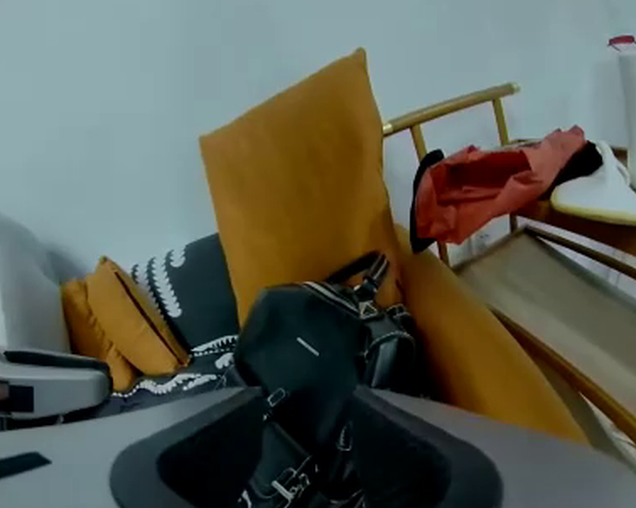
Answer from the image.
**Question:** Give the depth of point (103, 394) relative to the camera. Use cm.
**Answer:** 14.0 cm

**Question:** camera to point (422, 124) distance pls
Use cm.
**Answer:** 42.2 cm

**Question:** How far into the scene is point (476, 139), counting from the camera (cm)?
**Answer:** 47.6 cm

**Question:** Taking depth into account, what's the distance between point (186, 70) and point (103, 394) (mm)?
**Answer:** 620 mm

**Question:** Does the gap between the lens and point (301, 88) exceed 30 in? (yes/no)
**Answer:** No

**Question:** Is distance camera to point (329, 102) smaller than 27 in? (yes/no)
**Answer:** Yes

